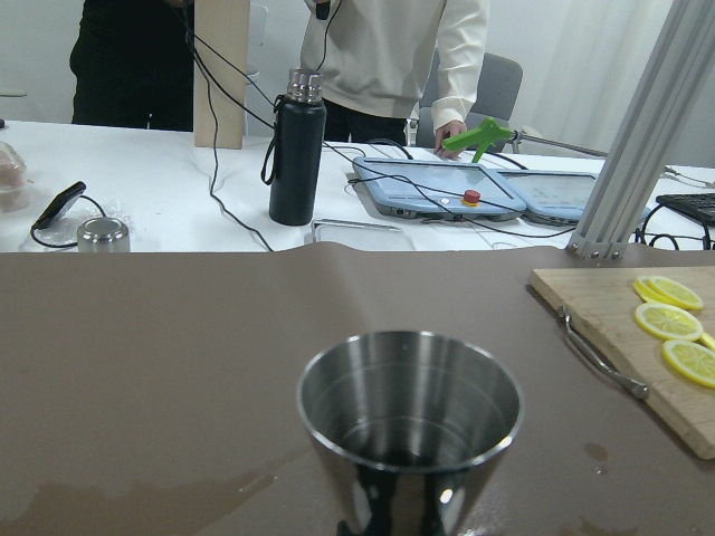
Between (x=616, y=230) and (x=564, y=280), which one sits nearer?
(x=564, y=280)

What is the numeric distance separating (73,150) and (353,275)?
68.9cm

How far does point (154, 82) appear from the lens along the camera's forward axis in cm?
129.2

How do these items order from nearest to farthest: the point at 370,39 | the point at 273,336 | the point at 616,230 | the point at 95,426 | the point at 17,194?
the point at 95,426, the point at 273,336, the point at 616,230, the point at 17,194, the point at 370,39

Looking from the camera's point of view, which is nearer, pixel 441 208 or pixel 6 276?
pixel 6 276

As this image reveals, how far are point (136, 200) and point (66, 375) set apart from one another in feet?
1.680

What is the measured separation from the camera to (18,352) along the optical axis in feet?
1.176

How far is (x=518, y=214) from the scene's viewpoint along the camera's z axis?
98.3 cm

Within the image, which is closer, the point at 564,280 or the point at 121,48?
the point at 564,280

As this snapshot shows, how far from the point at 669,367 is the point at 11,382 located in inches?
19.83

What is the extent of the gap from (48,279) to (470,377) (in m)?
0.381

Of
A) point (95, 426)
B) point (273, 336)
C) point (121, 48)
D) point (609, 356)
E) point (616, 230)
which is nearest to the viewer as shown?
point (95, 426)

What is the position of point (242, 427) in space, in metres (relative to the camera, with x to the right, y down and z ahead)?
(-0.075, 0.101, 0.337)

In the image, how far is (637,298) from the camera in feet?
1.778

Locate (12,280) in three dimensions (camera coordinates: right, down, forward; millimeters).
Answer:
(-282, 8, 423)

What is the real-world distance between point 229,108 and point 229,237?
382 millimetres

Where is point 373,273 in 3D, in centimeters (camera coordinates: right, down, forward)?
(1.6, 0.2, 52.8)

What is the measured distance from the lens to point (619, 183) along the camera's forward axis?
0.588m

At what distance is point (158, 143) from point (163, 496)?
2.865 ft

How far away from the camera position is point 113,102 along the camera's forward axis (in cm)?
130.3

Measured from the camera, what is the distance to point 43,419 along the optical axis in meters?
0.315

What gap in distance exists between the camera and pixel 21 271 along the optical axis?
0.434 metres

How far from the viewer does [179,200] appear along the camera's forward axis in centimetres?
82.9
